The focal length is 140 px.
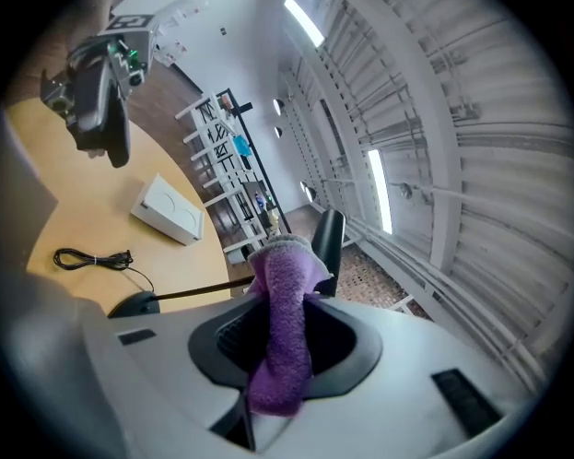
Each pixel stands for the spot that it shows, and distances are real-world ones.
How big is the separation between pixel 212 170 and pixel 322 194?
10.543 feet

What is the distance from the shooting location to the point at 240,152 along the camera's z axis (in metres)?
1.816

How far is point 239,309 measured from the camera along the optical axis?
71 millimetres

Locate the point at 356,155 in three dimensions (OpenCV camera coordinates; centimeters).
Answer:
(138.8, -147.3, 237.7)

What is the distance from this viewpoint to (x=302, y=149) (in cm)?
378.5

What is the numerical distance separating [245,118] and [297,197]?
305.0 cm

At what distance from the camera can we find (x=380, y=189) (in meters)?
1.541

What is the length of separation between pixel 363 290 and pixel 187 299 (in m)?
2.426

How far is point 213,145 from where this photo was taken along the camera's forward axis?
170.0 cm

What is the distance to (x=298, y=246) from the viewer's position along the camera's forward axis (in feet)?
0.322

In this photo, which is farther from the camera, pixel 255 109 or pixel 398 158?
pixel 255 109

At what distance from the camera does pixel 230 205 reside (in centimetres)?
284.0

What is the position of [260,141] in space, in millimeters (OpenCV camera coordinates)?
(-819, -2696, 3730)

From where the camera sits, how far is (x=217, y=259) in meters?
0.623

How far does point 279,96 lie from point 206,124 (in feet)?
10.178

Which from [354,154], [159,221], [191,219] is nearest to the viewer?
[159,221]

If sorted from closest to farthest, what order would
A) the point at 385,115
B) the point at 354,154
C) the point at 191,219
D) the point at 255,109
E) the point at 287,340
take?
the point at 287,340
the point at 191,219
the point at 385,115
the point at 354,154
the point at 255,109

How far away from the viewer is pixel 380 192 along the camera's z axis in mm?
1581

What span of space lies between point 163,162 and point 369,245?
3481mm

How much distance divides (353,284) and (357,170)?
2.196m

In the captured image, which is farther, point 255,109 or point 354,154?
point 255,109

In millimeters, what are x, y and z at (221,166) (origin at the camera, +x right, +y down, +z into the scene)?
(-1377, -1320, 2568)

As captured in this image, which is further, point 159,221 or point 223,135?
point 223,135
